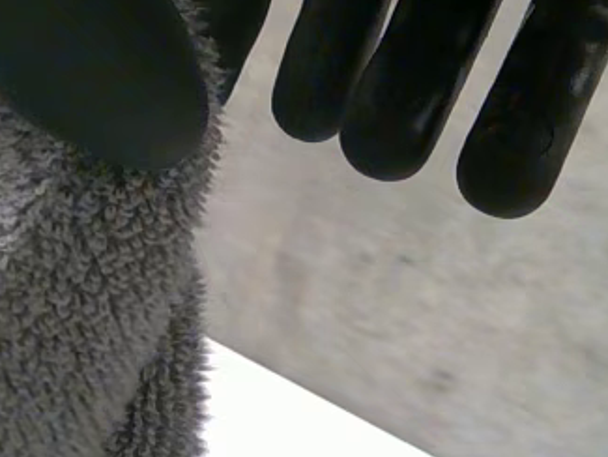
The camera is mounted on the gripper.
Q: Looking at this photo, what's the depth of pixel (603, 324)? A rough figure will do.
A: 27 inches.
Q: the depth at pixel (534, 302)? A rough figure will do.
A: 28 inches.
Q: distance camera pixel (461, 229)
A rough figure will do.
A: 28 inches.
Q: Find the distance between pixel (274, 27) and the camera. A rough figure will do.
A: 30 inches.
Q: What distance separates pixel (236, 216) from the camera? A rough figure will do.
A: 32 inches.
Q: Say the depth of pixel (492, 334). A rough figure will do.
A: 28 inches.
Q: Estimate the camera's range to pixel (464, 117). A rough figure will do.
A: 28 inches.
